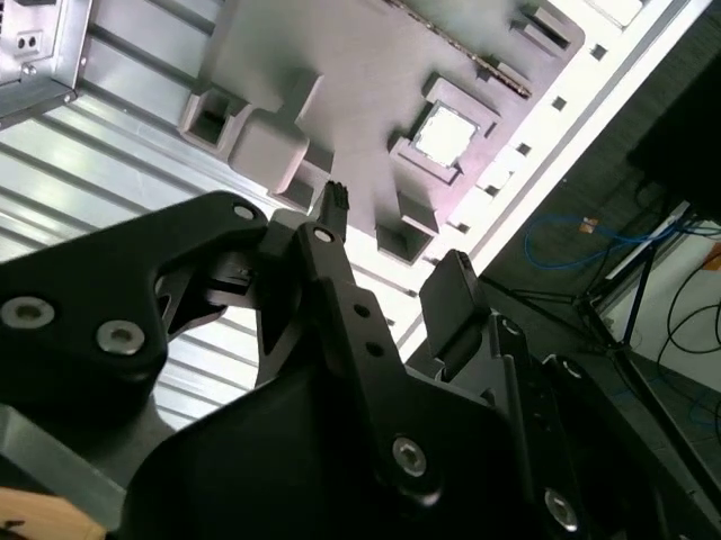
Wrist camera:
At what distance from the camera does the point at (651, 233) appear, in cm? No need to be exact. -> 107 centimeters
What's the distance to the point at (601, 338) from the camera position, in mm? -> 1167 millimeters
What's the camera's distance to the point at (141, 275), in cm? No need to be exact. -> 8 centimeters
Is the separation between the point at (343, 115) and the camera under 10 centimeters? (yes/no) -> No
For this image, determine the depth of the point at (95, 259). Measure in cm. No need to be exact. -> 8 centimeters
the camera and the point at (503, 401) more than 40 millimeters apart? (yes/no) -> Yes
